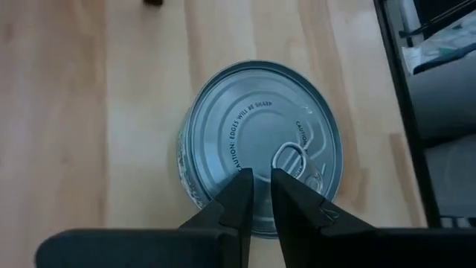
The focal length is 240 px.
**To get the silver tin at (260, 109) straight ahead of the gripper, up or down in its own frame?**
up

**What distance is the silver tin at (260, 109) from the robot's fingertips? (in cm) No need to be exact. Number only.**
3

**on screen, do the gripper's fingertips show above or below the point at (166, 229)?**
above

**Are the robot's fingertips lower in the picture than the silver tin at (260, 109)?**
yes

